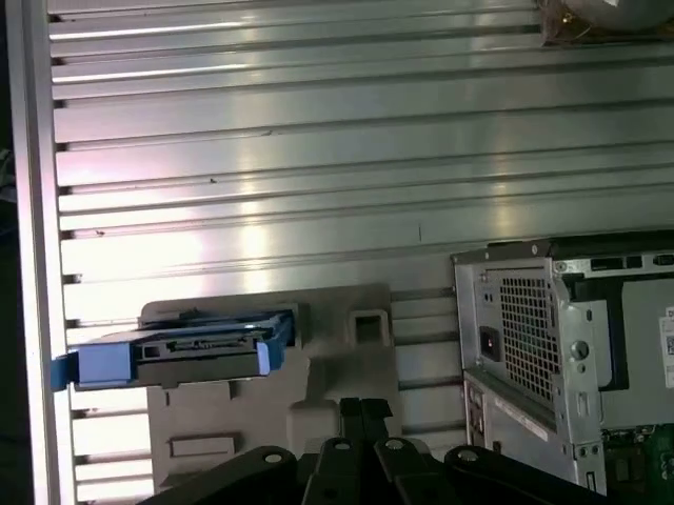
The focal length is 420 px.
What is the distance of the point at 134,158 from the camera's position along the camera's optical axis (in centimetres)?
37.7

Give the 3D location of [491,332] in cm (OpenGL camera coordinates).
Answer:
(12.3, -6.0, -32.8)

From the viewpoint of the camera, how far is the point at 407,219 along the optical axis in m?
0.379

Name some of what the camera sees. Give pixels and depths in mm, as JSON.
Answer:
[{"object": "disk", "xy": [201, 354], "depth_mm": 217}]

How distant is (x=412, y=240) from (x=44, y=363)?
1.135ft

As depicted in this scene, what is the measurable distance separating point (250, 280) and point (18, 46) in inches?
11.78

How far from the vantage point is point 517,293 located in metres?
0.280

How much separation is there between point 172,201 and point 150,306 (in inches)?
3.77

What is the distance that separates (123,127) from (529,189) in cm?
37.5

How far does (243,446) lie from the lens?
35.7cm

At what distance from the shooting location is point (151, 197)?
376mm

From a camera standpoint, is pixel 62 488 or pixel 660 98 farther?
pixel 660 98

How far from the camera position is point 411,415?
371mm

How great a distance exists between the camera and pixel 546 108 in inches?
15.20

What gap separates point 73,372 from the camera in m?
0.212

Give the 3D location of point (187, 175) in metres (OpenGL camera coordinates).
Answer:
(-0.132, 0.074, -0.377)
